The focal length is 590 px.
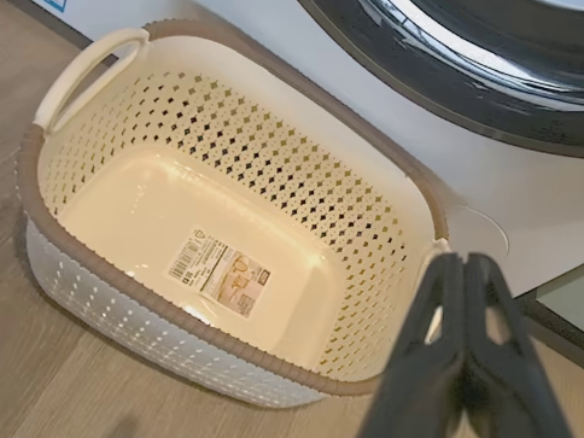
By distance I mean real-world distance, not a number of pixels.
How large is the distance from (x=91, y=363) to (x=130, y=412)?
0.047 meters

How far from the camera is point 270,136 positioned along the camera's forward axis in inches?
21.98

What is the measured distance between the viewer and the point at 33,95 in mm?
583

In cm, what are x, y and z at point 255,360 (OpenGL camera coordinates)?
(-2.2, -9.3, -41.4)

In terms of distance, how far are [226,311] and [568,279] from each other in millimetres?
334

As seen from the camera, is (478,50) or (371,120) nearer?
(478,50)

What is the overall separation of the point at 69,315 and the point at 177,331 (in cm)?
13.4

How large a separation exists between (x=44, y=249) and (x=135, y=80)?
15.5 centimetres

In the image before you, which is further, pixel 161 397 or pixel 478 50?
pixel 161 397

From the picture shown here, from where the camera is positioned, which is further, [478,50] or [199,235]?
[199,235]

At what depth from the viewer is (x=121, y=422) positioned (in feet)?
1.606

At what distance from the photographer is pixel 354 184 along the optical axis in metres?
0.555

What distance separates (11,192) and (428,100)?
0.340m

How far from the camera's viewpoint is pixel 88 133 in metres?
0.493

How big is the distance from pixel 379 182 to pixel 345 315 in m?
0.130

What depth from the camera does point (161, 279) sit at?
54.1 centimetres

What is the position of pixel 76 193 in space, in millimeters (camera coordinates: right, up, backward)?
(-168, 22, -539)

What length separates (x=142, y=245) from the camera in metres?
0.551

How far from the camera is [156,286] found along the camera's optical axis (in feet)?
1.761

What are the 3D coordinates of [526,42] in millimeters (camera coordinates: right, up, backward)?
(155, 120, -370)

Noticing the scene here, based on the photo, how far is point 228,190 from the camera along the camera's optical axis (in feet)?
1.977
